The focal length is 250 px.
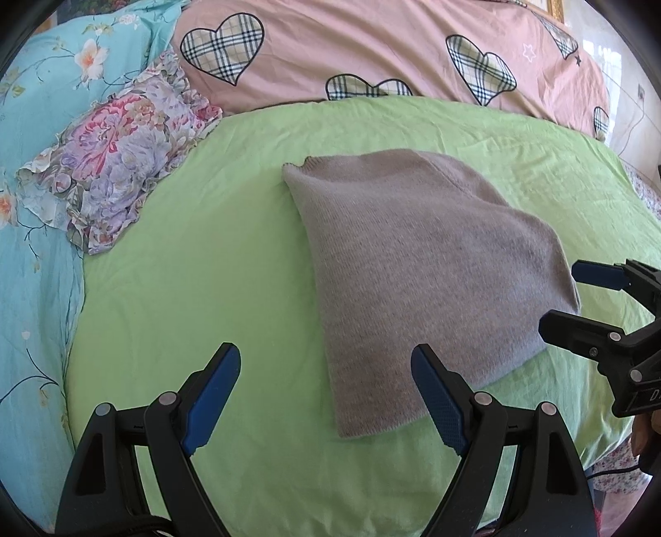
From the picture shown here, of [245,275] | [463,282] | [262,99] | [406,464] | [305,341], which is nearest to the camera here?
[406,464]

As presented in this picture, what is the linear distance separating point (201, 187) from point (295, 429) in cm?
36.8

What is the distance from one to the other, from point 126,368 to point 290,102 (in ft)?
1.91

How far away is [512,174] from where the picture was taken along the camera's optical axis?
34.3 cm

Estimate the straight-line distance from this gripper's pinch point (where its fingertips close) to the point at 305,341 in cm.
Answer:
6.8

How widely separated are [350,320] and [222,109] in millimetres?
600

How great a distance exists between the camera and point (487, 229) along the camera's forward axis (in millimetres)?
180

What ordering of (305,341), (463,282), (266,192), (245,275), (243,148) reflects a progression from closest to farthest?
1. (463,282)
2. (305,341)
3. (245,275)
4. (266,192)
5. (243,148)

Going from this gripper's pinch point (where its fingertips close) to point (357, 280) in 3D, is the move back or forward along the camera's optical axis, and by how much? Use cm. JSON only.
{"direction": "forward", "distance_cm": 3.7}

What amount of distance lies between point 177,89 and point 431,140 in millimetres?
569

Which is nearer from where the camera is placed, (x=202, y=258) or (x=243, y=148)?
(x=202, y=258)

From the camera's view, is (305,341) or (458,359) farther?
(305,341)

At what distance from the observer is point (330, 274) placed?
178mm

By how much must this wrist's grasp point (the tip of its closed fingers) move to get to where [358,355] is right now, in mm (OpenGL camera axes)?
(21, -13, -22)

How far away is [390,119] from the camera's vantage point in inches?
16.53

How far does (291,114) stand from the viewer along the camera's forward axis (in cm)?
44.9

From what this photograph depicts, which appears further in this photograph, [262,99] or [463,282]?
[262,99]

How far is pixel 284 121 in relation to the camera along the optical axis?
435mm

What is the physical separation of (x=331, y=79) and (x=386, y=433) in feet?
2.03

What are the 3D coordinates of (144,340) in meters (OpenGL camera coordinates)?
(-0.183, -0.063, -0.205)

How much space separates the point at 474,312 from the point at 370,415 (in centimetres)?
10.0

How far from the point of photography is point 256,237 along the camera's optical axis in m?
0.27

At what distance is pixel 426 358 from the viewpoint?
0.336 feet

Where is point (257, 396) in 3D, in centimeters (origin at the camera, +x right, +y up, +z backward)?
(-5.1, -8.9, -17.3)

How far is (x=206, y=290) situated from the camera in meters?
0.24

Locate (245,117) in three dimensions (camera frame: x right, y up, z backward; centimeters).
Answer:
(-17.9, 35.6, -46.5)

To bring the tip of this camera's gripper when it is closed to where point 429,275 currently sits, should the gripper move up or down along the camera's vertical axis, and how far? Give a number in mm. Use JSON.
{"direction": "up", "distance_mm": 37}
